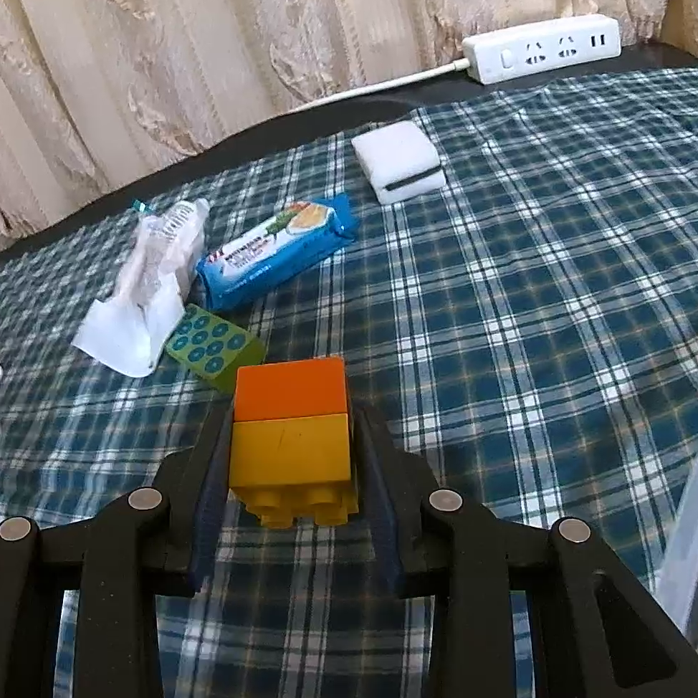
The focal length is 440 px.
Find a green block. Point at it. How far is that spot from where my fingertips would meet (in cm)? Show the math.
Where the fingertips would meet: pixel (295, 422), depth ~ 12.9 cm
Green block: pixel (205, 344), depth ~ 21.4 cm
Ahead = object depth - fingertip depth = 21.4 - 12.9 = 8.5 cm
Right of the fingertips ~ -4.4 cm
Down from the fingertips ~ -1.5 cm
Total distance = sqrt(ahead**2 + right**2 + down**2) = sqrt(8.5**2 + (-4.4)**2 + (-1.5)**2) = 9.7 cm
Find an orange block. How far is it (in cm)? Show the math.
Location: (312, 385)
Edges: (235, 393), (345, 384)
Span in pixels = sqrt((345 - 235)**2 + (393 - 384)**2) = 110 px
True span ~ 2.9 cm
Distance from the camera = focal length * true span / span in pixels = 440 * 2.9 / 110 = 11.6 cm
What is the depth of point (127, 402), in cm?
22.8
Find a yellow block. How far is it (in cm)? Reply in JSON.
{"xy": [289, 466], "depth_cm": 9.8}
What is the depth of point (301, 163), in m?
0.363
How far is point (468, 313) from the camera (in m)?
0.184
